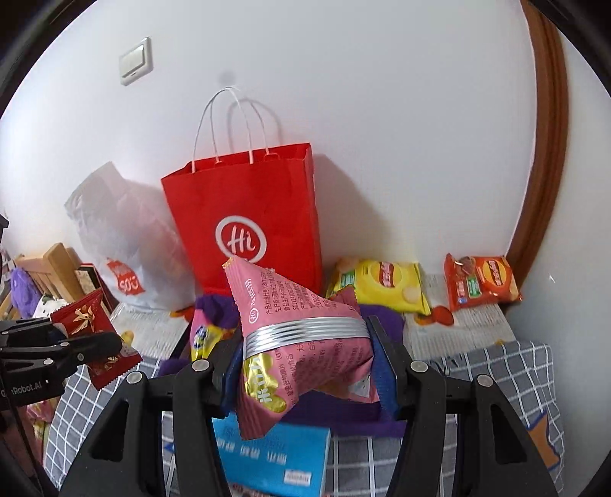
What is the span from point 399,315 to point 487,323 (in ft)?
0.643

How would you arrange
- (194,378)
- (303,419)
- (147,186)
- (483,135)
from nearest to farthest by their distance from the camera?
1. (194,378)
2. (303,419)
3. (483,135)
4. (147,186)

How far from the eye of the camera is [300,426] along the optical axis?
20.4 centimetres

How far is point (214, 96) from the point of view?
0.948ft

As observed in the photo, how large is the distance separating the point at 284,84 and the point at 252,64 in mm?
65

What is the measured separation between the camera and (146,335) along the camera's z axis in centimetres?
37.4

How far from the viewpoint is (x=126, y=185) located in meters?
0.312

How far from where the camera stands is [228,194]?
0.971 ft

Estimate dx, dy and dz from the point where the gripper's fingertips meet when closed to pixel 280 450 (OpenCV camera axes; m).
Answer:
(-0.031, 0.154, 0.049)

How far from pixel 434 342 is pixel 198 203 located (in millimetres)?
426

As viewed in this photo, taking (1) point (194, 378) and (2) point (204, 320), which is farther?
(2) point (204, 320)

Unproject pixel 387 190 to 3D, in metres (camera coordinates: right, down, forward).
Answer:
(0.134, -0.122, 0.383)

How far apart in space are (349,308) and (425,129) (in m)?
0.358

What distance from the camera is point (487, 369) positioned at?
0.264 m

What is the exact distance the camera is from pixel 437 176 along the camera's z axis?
354mm

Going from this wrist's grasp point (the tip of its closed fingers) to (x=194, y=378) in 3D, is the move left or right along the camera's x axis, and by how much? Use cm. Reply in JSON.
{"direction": "left", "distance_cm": 4.0}

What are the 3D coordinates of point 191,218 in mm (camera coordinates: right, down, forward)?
(-184, -64, 327)

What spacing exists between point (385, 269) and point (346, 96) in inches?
12.19

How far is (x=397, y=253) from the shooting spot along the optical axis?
45.6 centimetres

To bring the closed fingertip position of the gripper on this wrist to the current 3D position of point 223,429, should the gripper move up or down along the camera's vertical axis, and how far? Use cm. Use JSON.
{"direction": "down", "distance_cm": 14.7}

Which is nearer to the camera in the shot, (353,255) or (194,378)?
(194,378)

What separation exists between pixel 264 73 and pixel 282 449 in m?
0.490

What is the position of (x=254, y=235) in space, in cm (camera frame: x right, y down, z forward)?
(-8.1, -3.7, 33.3)

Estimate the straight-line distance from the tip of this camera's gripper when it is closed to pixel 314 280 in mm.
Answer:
239

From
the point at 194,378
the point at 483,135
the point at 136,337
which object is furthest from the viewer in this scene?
the point at 136,337

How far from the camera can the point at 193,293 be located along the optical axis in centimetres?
43.4
